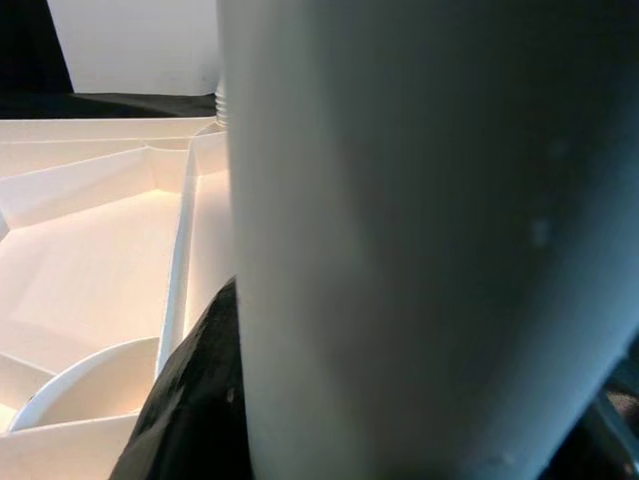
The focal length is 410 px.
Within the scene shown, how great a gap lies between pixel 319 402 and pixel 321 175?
0.116 ft

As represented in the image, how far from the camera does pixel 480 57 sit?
0.152 ft

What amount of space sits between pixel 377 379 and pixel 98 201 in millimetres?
316

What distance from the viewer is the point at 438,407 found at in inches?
2.47

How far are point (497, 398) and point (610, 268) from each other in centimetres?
2.6

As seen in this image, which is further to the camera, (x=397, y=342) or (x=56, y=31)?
(x=56, y=31)

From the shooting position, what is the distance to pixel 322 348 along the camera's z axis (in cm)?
6.2

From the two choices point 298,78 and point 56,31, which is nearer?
point 298,78

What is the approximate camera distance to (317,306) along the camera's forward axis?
2.42 inches

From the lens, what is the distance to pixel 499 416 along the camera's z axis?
0.06 meters

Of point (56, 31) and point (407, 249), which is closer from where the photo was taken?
point (407, 249)

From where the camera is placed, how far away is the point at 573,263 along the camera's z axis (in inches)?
2.28

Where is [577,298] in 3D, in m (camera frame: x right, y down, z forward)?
(0.039, 0.009, 0.060)

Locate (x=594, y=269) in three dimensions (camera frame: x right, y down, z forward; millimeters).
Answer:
(41, 5, 59)

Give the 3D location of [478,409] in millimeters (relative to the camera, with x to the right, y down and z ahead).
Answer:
(25, 27, 63)

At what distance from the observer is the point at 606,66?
0.05 meters

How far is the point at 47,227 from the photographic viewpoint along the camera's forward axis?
299 millimetres

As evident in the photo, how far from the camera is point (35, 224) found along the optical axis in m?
0.30

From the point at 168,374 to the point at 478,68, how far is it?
63 millimetres

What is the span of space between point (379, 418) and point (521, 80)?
52 millimetres
